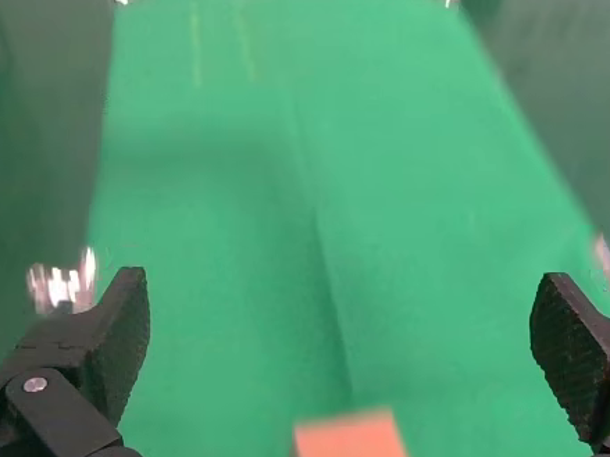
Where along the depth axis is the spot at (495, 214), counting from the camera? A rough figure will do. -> 69 cm
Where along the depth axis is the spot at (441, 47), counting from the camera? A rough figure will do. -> 90 cm
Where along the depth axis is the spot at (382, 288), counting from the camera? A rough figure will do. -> 62 cm
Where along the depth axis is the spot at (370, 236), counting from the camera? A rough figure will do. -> 67 cm
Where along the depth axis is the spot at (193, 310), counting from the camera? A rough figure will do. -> 61 cm
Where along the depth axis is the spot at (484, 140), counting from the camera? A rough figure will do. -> 77 cm
